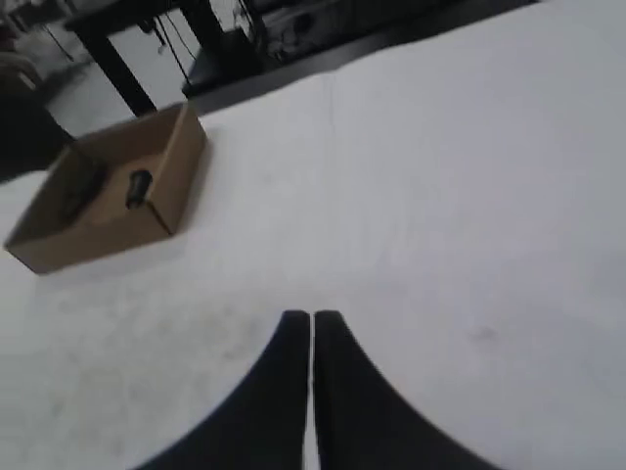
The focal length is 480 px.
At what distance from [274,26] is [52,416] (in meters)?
2.700

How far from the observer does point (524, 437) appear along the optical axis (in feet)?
0.664

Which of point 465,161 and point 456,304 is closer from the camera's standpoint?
point 456,304

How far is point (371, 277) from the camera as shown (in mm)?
295

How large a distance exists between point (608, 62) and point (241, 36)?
1739mm

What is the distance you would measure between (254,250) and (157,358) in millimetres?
98

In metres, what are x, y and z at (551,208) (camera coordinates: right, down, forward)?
(0.139, -0.003, 0.283)

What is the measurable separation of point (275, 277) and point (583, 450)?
0.197 metres

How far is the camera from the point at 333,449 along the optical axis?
74 mm

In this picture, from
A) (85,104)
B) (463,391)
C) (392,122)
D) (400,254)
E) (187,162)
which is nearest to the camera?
(463,391)

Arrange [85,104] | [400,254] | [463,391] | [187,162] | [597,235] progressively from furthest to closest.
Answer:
[85,104]
[187,162]
[400,254]
[597,235]
[463,391]

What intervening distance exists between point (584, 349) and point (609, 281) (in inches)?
1.60

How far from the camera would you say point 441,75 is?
1.409ft

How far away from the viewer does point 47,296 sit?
41.2cm

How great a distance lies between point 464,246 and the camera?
11.24 inches

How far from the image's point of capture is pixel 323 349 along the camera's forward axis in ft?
0.314

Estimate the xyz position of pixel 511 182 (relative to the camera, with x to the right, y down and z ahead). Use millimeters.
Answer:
(126, -20, 308)

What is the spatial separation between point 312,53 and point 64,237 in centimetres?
195.1

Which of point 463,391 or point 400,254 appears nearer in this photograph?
point 463,391

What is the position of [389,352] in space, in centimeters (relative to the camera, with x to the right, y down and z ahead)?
(4.0, 7.3, 25.4)

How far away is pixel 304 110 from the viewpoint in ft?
1.560

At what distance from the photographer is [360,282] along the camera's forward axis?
29.5cm

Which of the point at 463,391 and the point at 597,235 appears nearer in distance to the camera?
the point at 463,391
